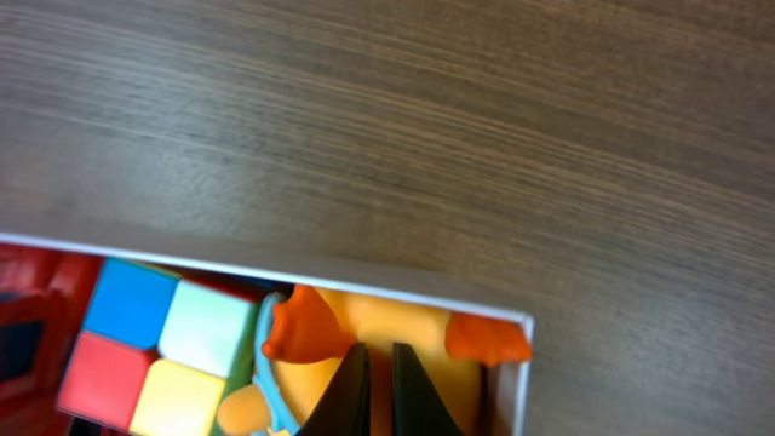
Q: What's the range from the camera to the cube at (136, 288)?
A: About 4.8 inches
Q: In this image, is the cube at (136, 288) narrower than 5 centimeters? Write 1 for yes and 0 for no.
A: 1
